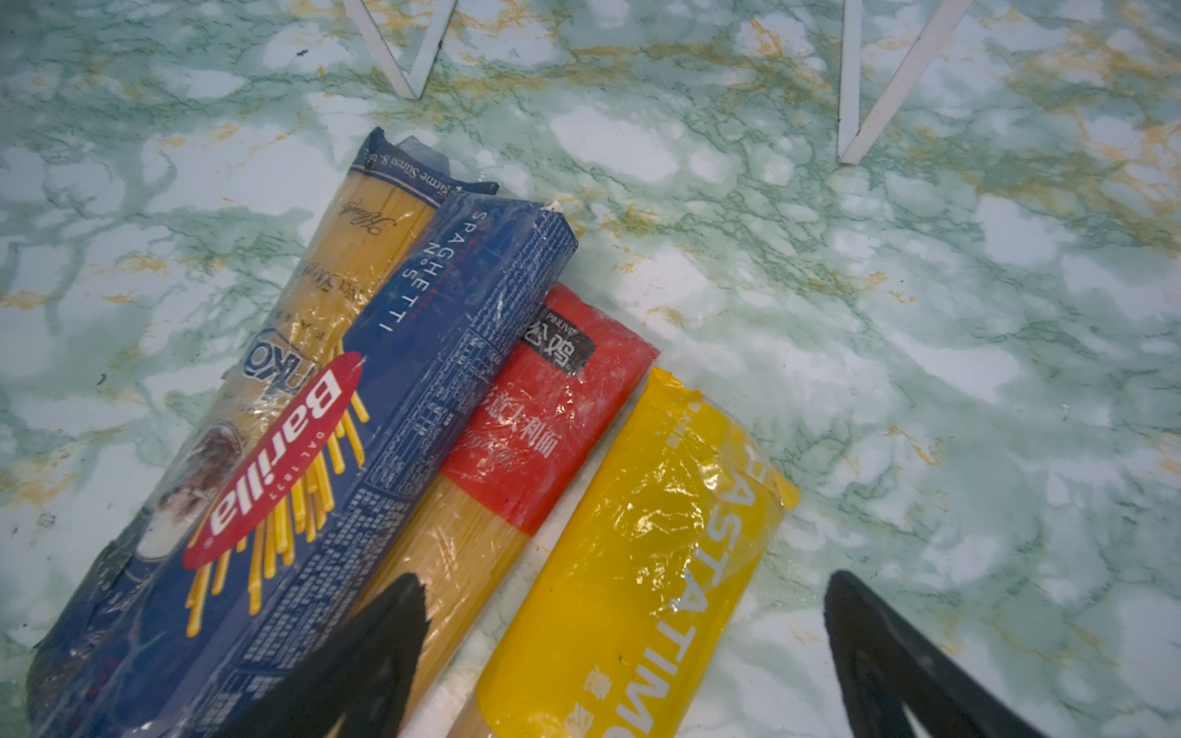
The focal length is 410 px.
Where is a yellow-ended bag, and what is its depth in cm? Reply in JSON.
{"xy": [600, 659], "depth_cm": 16.0}
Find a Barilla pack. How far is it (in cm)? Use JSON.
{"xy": [256, 588], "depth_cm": 13.4}
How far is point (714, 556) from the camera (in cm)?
17.4
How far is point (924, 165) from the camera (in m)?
0.253
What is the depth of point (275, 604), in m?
0.133
